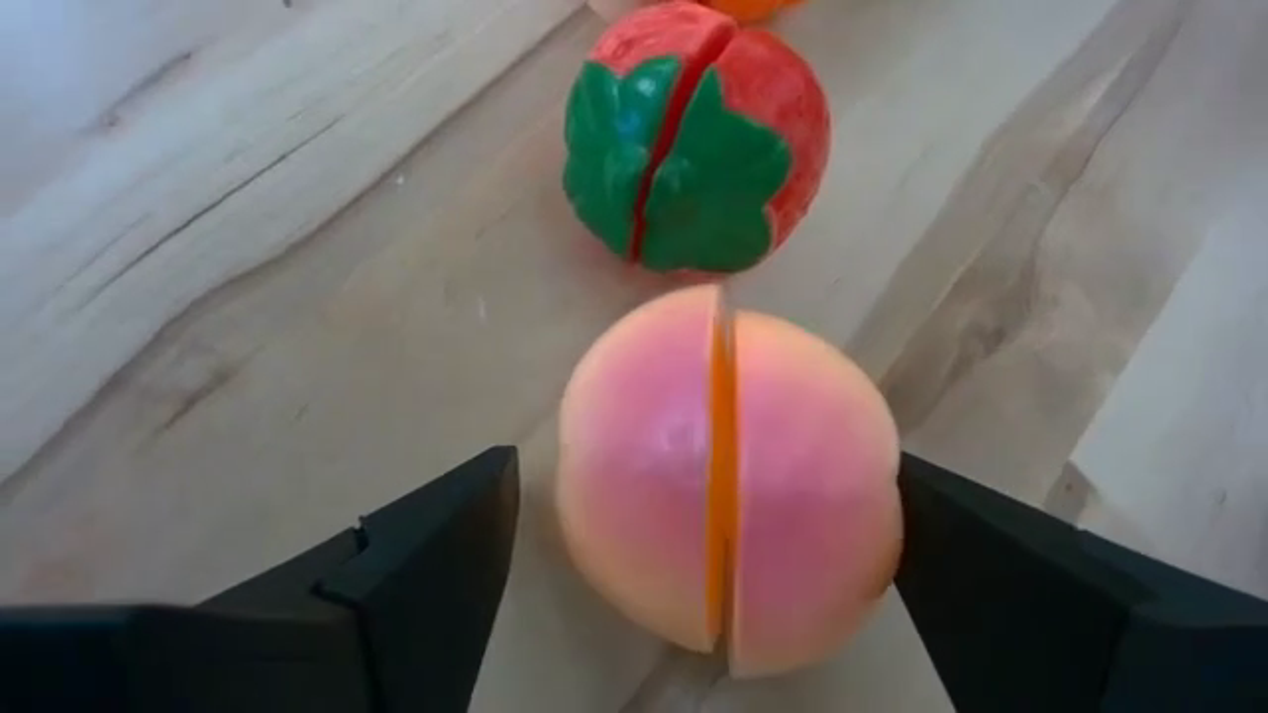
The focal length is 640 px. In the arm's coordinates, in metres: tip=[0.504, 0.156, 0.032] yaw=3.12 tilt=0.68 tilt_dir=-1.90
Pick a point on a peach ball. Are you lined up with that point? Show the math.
Peach ball: at (728, 482)
Going straight down, the gripper lands at: (698, 474)
Error right in the image ≈ -0.006 m (measured parallel to the ground, though from here the point appears right of the landing spot)
Error up in the image ≈ -0.004 m
Image right, in the arm's axes = (cos(yaw), sin(yaw)) = (cos(3.12), sin(3.12)) = (-1.000, 0.022)
Image up, in the arm's axes = (-sin(yaw), cos(yaw)) = (-0.022, -1.000)
Move = error right × image right + error up × image up = -0.006 × (-1.000, 0.022) + (-0.004) × (-0.022, -1.000) = (0.006, 0.004) m
Goal = tip + move = (0.504, 0.156) + (0.006, 0.004) = (0.510, 0.160) m
Length of the move = √(0.006² + 0.004²) = 0.007 m
Lined up (within 0.02 m)? 0.007 < 0.02, so yes
